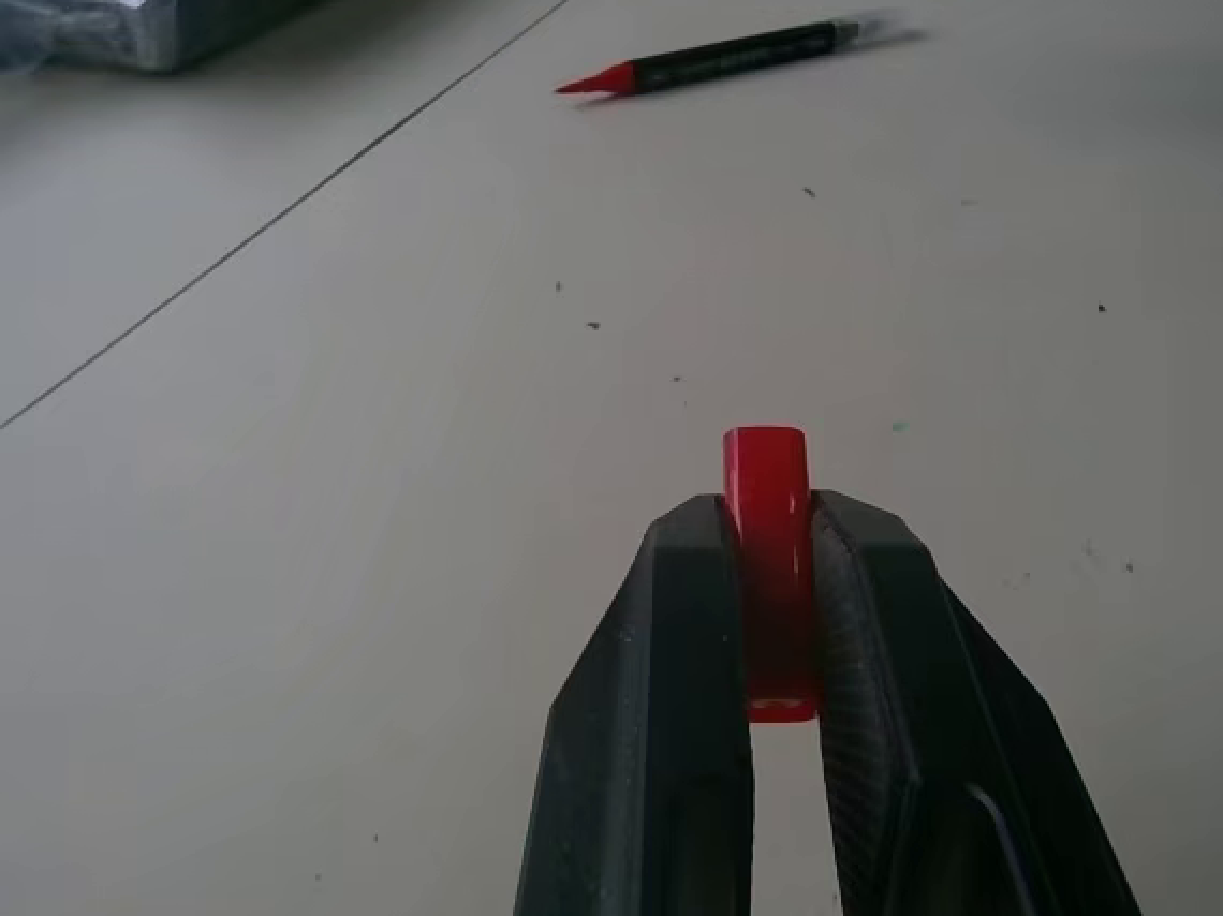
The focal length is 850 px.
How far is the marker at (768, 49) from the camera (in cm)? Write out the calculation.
Actual span ≈ 12.5 cm
Edges: (559, 93), (895, 23)
Span in the image = sqrt((895 - 559)^2 + (93 - 23)^2) = 343 px
Distance = focal length * actual span / span in the image = 850 * 12.5 / 343 = 31.0 cm
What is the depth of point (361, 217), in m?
0.24
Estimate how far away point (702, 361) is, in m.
0.19
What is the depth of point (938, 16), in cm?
30.6
